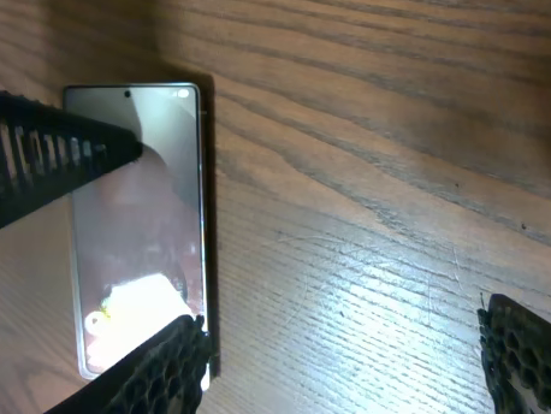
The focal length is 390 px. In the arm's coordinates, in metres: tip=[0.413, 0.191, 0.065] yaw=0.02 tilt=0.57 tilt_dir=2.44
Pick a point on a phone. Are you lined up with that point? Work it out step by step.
Phone: at (143, 237)
Going straight down, the gripper lands at: (404, 271)
Error right in the picture ≈ -0.143 m
Error up in the picture ≈ 0.004 m
Picture right, in the arm's axes = (cos(yaw), sin(yaw)) = (cos(0.02), sin(0.02)) = (1.000, 0.020)
Picture up, in the arm's axes = (-sin(yaw), cos(yaw)) = (-0.020, 1.000)
Move = error right · picture right + error up · picture up = -0.143 · (1.000, 0.020) + 0.004 · (-0.020, 1.000) = (-0.143, 0.001) m
Goal = tip + move = (0.413, 0.191) + (-0.143, 0.001) = (0.270, 0.192) m
Length of the move = √((-0.143)² + 0.001²) = 0.143 m
Lined up (within 0.02 m)? 0.143 ≥ 0.02, so no
